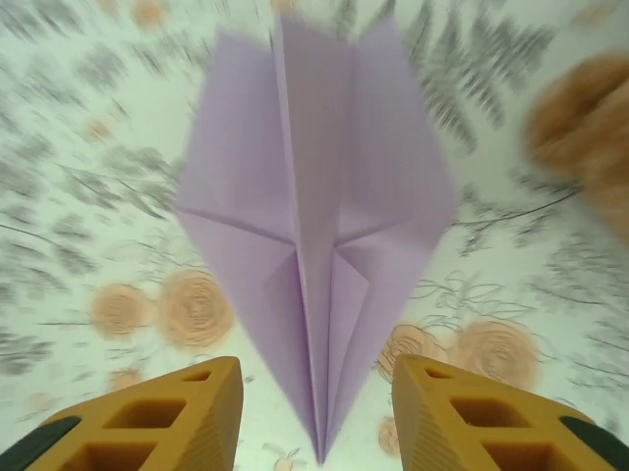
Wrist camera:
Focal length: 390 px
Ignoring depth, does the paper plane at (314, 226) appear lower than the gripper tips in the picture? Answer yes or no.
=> No.
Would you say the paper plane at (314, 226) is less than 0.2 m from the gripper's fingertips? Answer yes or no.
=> Yes.
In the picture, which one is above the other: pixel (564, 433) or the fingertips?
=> The fingertips.
